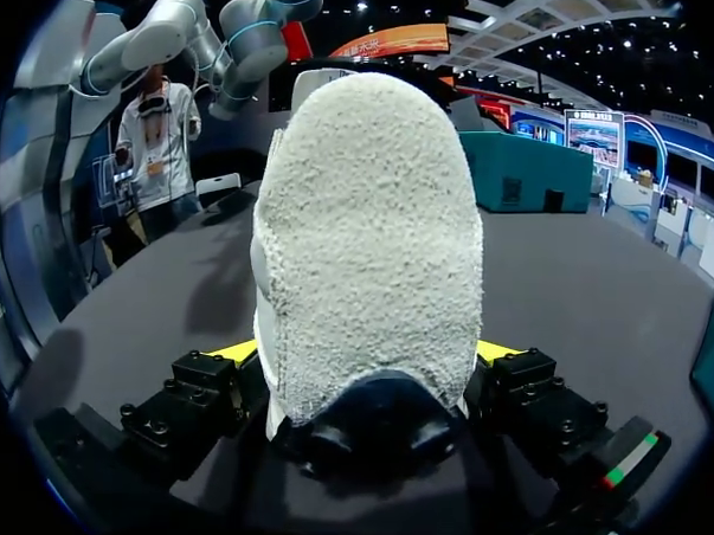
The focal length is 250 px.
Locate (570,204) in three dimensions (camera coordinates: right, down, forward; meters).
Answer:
(0.446, -0.125, 0.373)

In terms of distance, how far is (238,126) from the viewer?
2.135m

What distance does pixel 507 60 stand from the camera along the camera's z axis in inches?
162.96

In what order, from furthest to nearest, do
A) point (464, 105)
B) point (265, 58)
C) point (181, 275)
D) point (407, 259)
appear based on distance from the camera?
point (464, 105)
point (265, 58)
point (181, 275)
point (407, 259)

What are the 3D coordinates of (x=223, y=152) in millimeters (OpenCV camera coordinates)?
(-1442, -1204, 2202)

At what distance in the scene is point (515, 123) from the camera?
198.81 inches

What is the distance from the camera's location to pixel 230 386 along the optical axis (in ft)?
0.230

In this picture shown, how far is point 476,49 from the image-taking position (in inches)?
162.24

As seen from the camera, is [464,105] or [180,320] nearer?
[180,320]

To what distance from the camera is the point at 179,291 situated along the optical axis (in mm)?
209

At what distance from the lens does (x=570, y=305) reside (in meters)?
0.153

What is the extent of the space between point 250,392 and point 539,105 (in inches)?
326.47

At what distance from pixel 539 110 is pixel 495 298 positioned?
806.0cm

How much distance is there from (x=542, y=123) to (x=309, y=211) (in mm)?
8136

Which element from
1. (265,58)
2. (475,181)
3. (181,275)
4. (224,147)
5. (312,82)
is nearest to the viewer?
(312,82)

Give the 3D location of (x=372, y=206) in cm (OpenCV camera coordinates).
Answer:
(0.3, -1.3, 5.3)

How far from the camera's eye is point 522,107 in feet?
15.673

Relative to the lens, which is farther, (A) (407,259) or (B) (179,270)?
(B) (179,270)

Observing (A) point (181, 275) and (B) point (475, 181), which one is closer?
(A) point (181, 275)

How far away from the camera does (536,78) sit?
417.7cm

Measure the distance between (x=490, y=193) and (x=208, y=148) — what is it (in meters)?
2.795

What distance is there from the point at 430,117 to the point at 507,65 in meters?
7.979

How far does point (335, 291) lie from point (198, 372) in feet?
0.185
